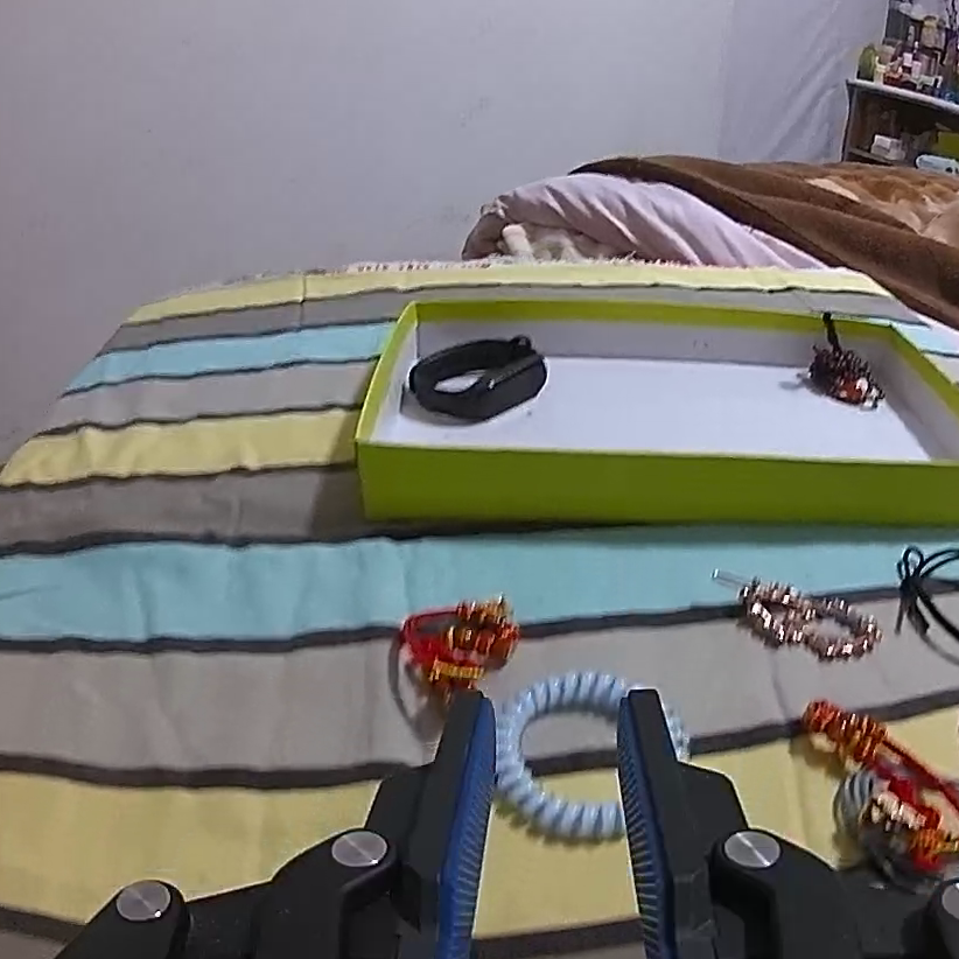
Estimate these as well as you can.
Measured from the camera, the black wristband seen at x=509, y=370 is 33 centimeters away.
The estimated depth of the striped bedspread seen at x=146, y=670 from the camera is 20 centimeters.
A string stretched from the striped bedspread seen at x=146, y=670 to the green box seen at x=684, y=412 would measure 26 centimeters.
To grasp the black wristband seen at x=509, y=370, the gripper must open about 6 centimeters.
